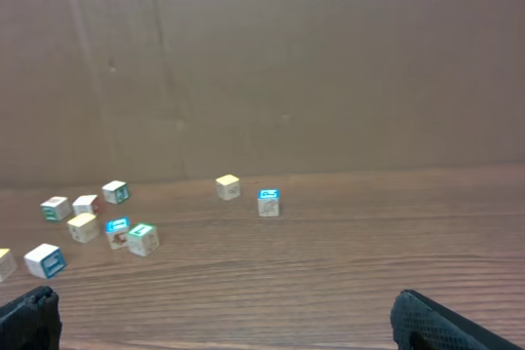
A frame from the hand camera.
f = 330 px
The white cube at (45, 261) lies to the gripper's left.
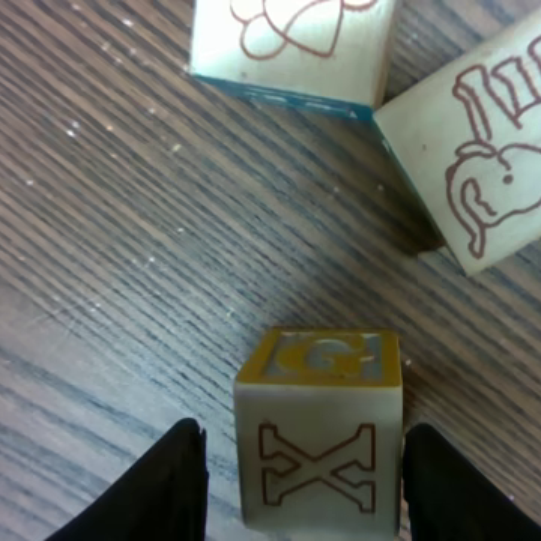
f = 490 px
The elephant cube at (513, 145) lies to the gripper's right.
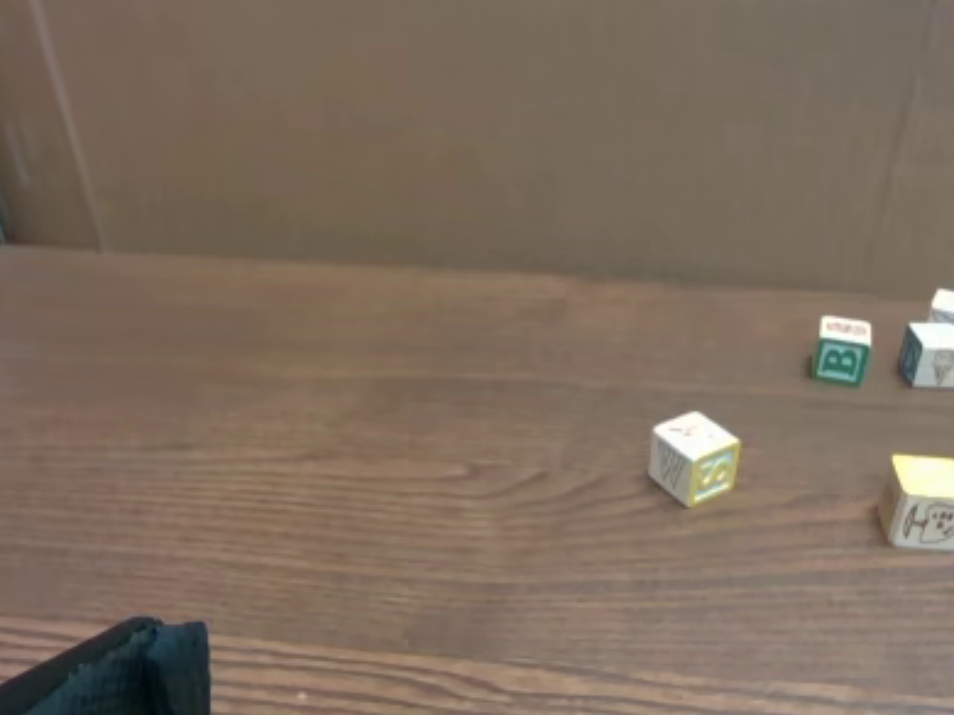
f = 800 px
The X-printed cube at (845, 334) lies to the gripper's right.
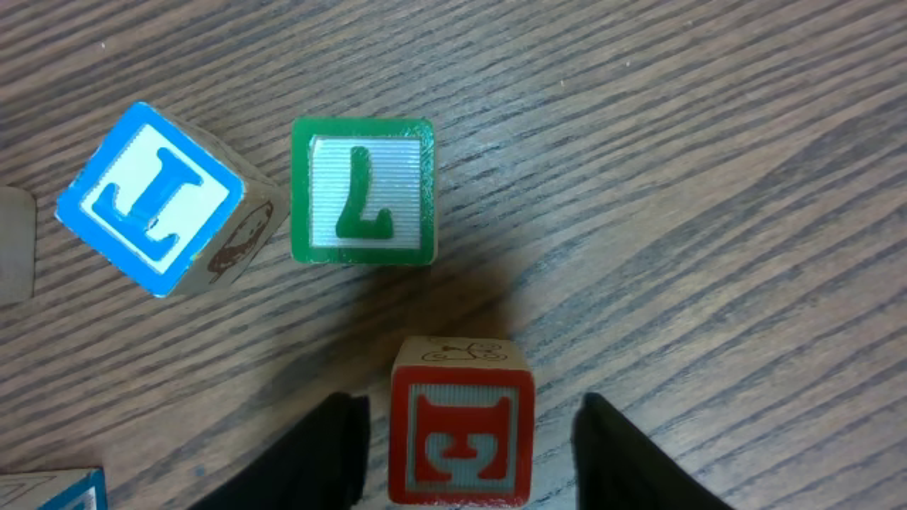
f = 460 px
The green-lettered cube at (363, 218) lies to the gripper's left.
